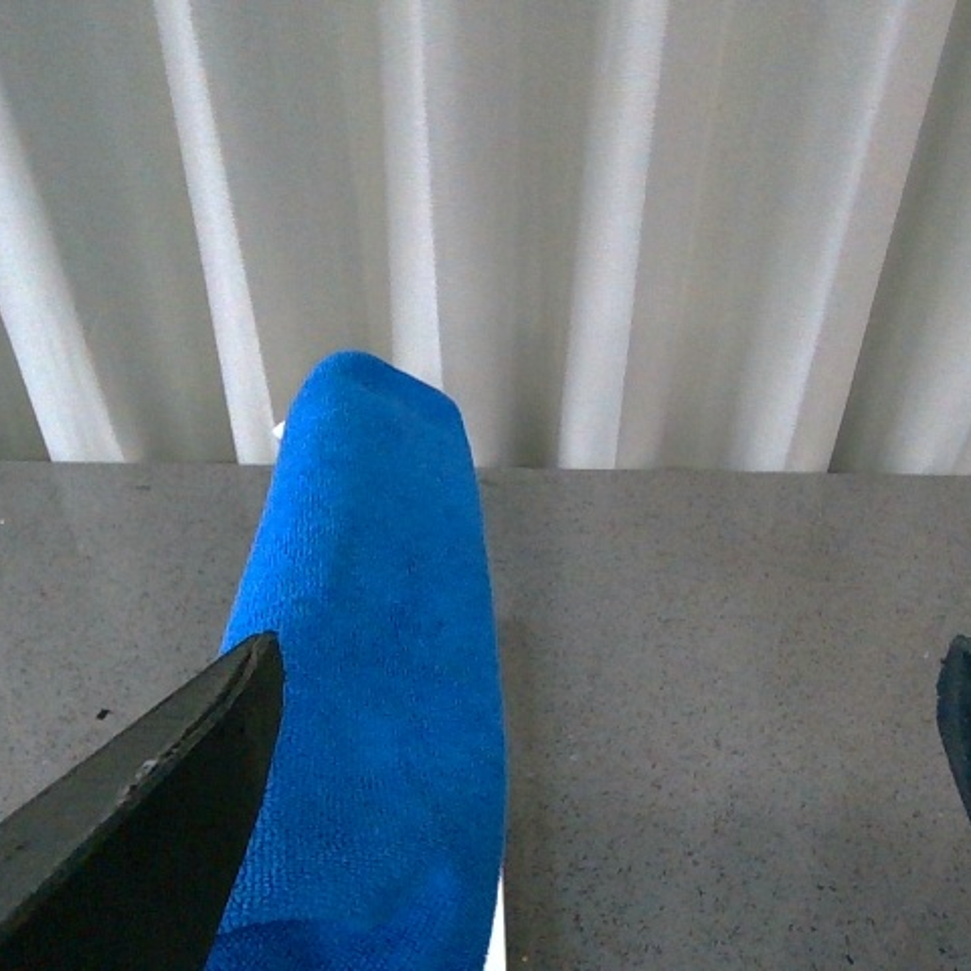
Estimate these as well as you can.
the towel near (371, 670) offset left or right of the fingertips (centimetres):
left by 6
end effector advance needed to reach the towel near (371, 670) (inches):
5
